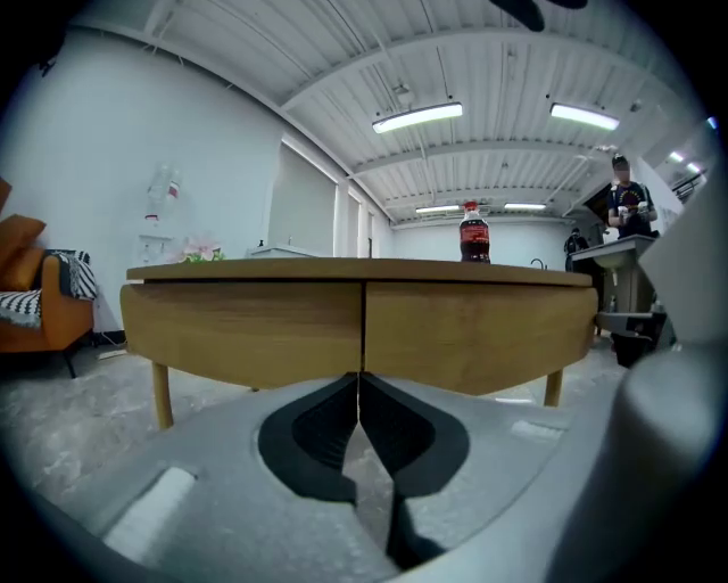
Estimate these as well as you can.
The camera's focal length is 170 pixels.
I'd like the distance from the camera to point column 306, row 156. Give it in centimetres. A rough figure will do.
237 cm

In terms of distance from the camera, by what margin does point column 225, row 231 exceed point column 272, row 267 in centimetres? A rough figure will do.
124 cm

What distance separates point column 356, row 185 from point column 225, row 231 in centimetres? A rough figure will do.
320 cm

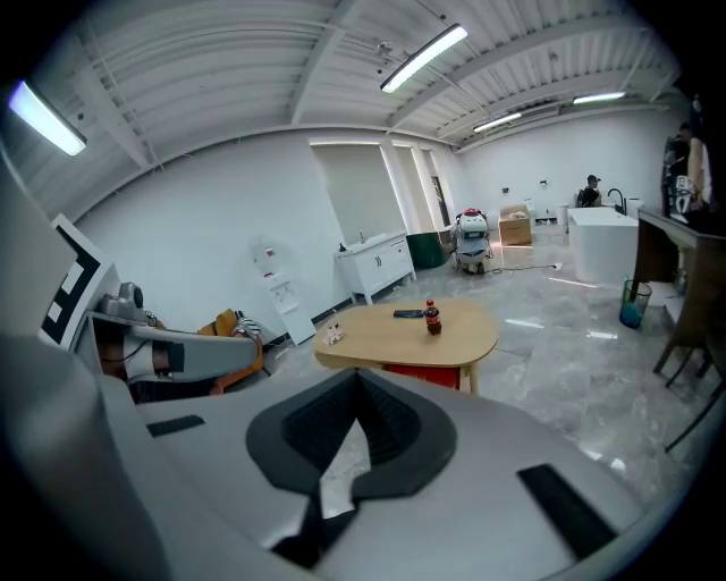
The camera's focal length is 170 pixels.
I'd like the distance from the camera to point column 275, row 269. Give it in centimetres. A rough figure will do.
180 cm

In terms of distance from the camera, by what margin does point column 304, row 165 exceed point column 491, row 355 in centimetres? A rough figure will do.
113 cm

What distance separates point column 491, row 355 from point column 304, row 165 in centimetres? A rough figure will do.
294 cm

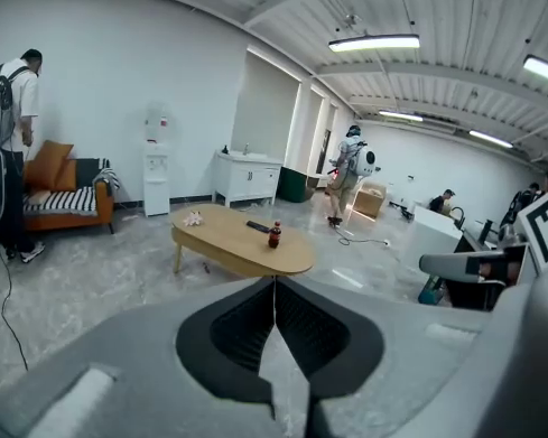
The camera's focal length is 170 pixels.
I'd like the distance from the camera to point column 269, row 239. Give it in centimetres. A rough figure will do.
101 cm

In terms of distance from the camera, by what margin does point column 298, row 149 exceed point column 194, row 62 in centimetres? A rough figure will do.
209 cm

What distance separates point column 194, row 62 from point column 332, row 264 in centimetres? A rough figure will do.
296 cm

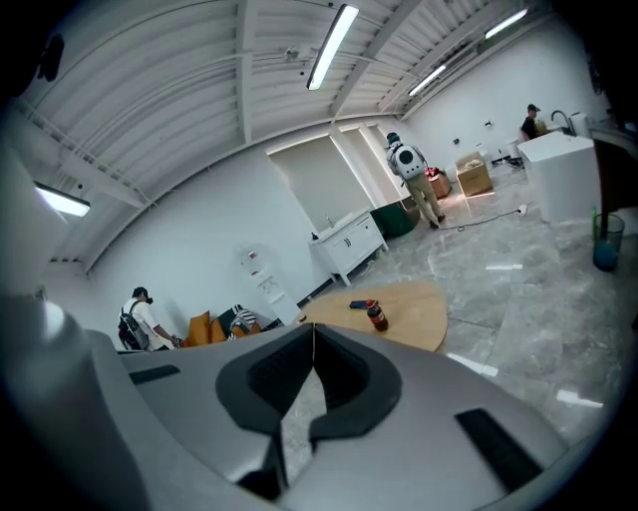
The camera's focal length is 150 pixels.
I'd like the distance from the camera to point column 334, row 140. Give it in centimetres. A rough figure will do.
285 cm

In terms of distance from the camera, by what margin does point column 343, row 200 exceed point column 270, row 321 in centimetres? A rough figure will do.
65 cm

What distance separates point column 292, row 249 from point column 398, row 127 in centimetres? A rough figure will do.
496 cm

